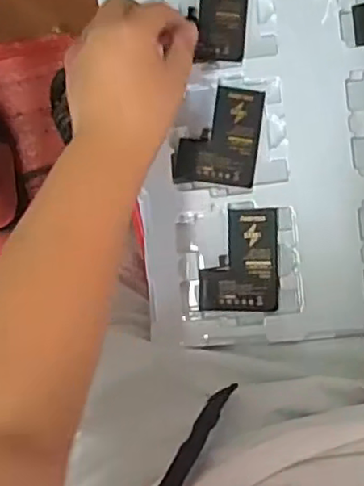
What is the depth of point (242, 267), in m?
0.476
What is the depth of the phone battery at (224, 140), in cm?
48.8
